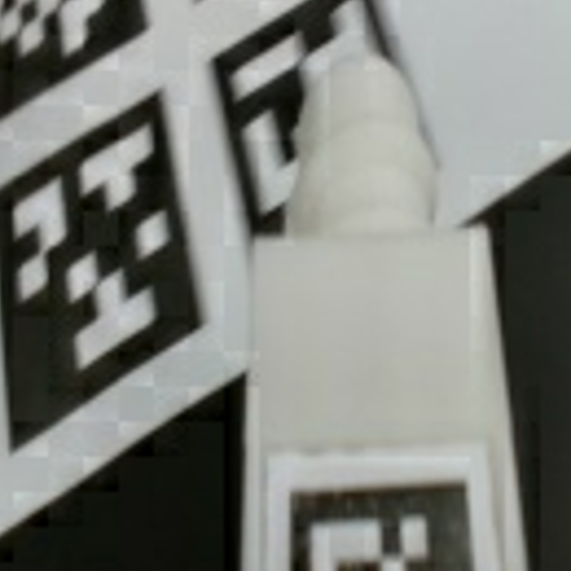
Q1. I'm trying to figure out if the point at (85, 379) or the point at (125, 81) is closer to the camera. Which?
A1. point at (85, 379)

Q2. Which is nearer to us in this shot, the point at (226, 480) or the marker board @ (103, 125)?
A2. point at (226, 480)

Q3. Depth of the point at (50, 98) from the viewer in inches? Digits only.
A3. 7.9

Q4. How far off is the point at (555, 353) from whoever took this picture in inches? Digits only.
A4. 6.0

Q5. what is distance of the point at (278, 169) to the camera
Answer in inches. Digits only.
A5. 7.1

Q6. The point at (85, 379) from the marker board @ (103, 125), distance in inches? Digits only.
A6. 1.8

Q7. How far does the camera sit from the point at (90, 401) in inches? Digits only.
A7. 6.6

Q8. Distance between the point at (555, 353) and the point at (50, 98) please
Answer in inches. Digits only.
A8. 5.5

